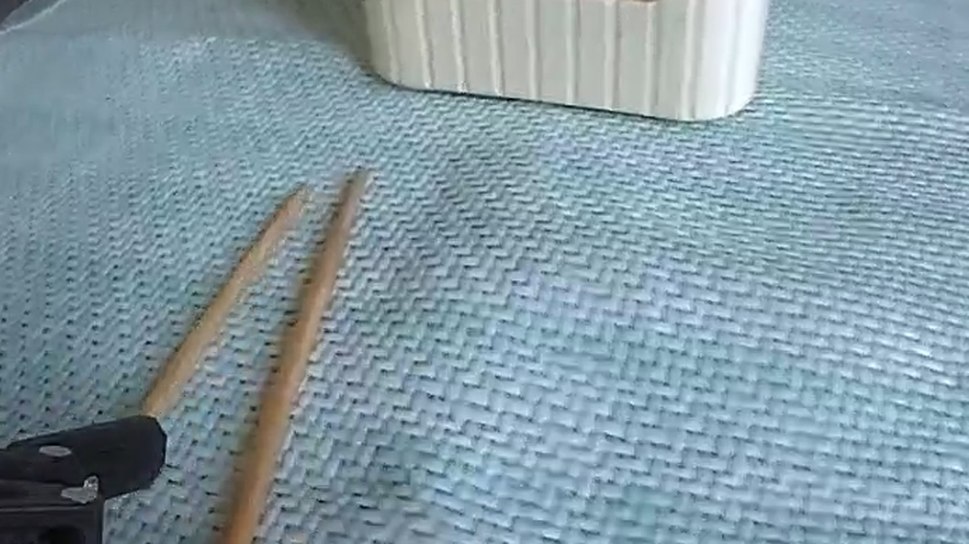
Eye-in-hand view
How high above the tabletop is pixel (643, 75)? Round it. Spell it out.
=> Two centimetres.
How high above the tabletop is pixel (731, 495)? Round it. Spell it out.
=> Zero centimetres.
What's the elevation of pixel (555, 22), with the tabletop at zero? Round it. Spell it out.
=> Four centimetres.
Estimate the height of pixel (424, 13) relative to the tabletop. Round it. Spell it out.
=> Four centimetres.
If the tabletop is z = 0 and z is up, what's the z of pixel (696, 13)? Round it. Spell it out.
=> Five centimetres.
